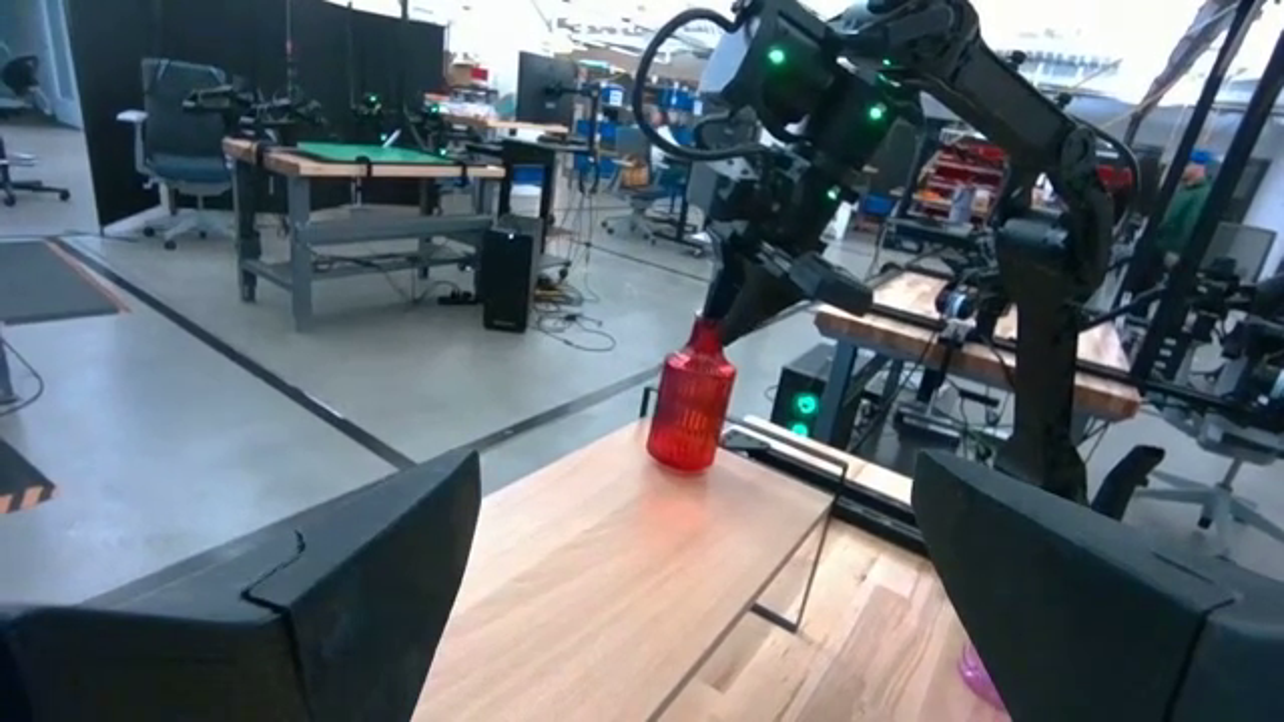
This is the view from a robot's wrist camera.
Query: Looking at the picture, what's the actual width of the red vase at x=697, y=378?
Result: 5.7 cm.
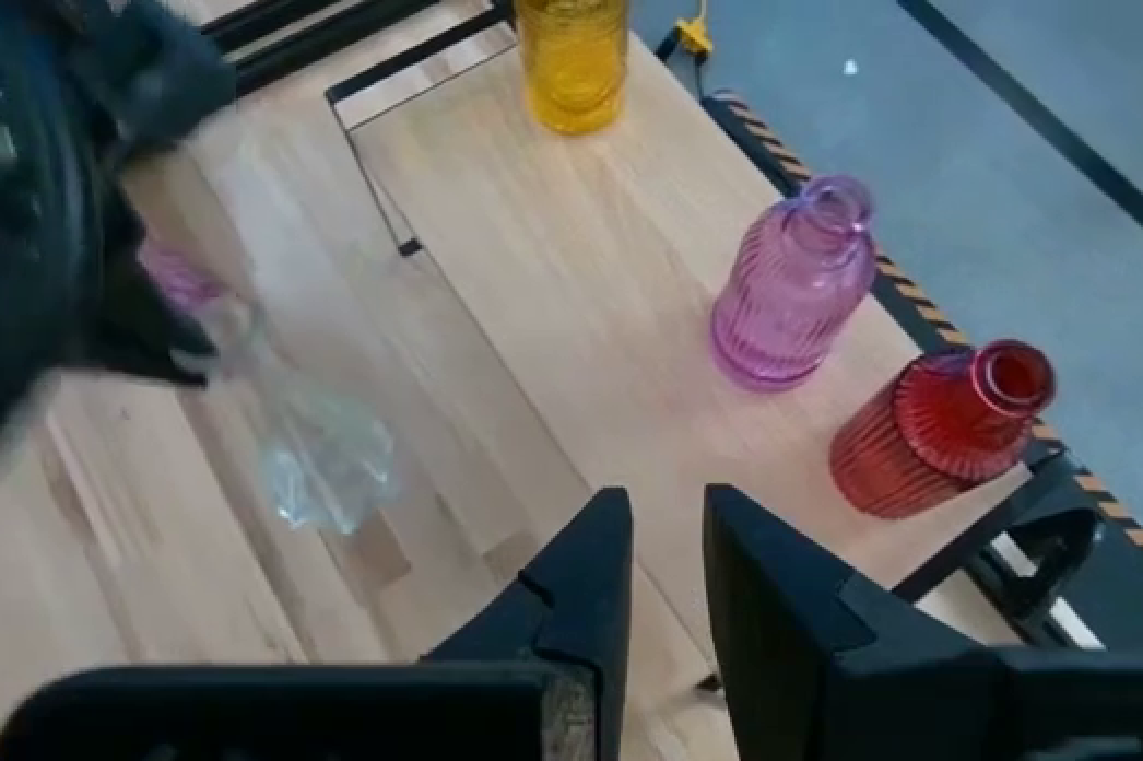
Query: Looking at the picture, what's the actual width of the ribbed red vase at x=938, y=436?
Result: 5.5 cm.
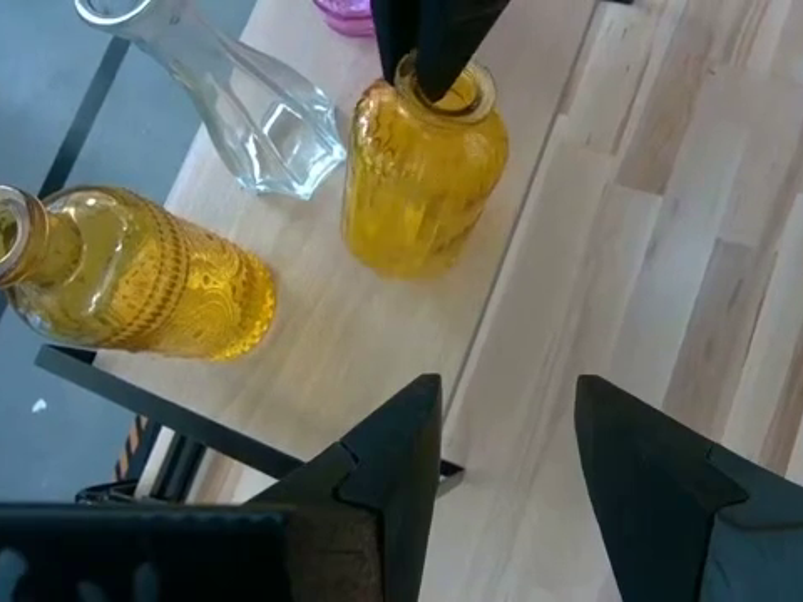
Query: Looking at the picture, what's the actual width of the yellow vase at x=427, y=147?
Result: 5.9 cm.
